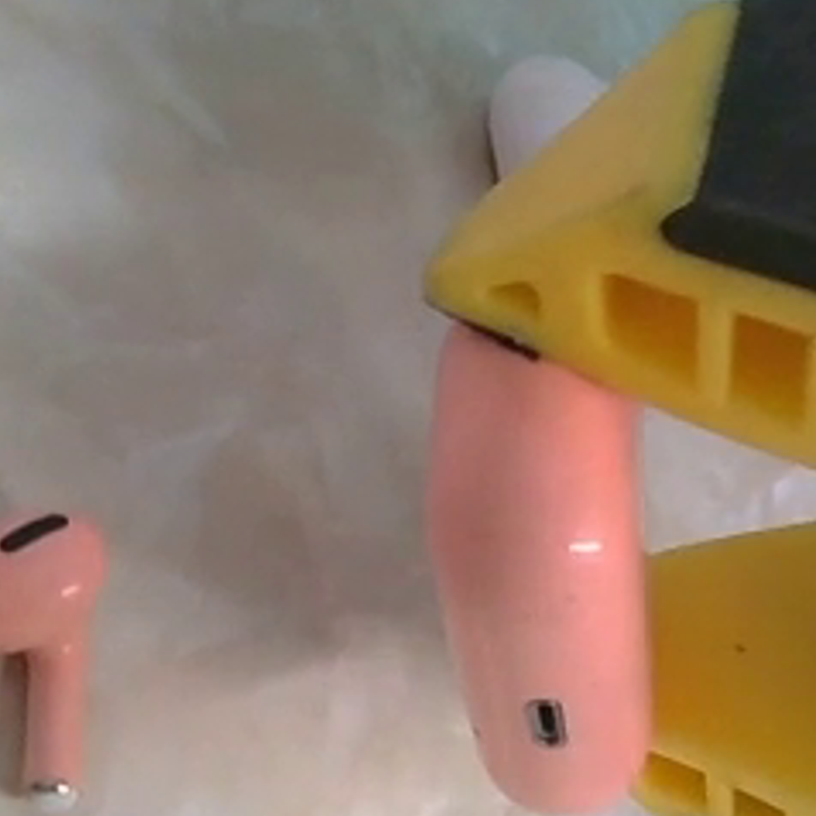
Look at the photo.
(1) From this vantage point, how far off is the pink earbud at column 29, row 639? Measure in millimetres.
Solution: 146 millimetres.
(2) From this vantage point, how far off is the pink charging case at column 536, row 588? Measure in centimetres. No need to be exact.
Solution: 13 centimetres.
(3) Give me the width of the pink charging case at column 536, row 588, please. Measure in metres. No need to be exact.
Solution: 0.02 metres.
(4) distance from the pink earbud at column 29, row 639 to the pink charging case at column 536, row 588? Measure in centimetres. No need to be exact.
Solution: 6 centimetres.
